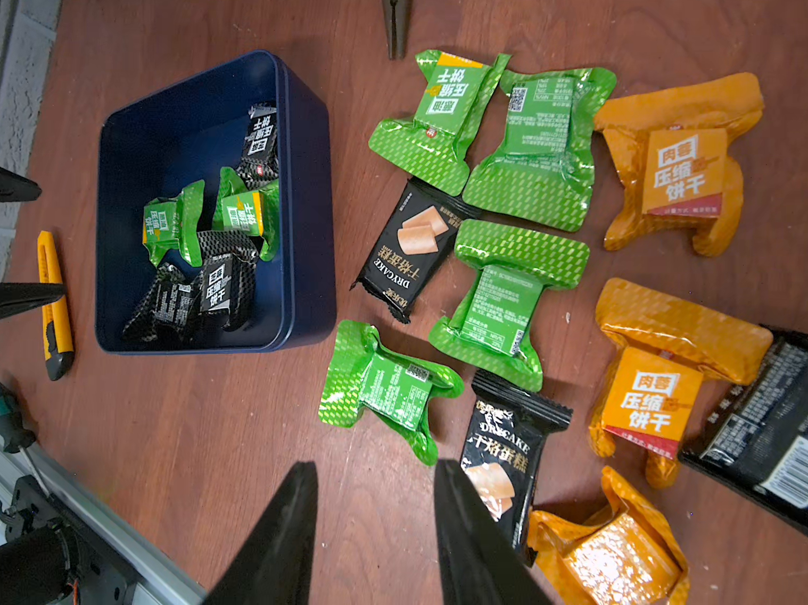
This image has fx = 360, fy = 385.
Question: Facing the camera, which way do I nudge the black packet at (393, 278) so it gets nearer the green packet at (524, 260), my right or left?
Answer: left

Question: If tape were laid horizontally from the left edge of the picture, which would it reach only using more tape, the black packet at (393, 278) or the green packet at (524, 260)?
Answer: the green packet

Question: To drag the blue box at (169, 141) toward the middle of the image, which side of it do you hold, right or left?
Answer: right

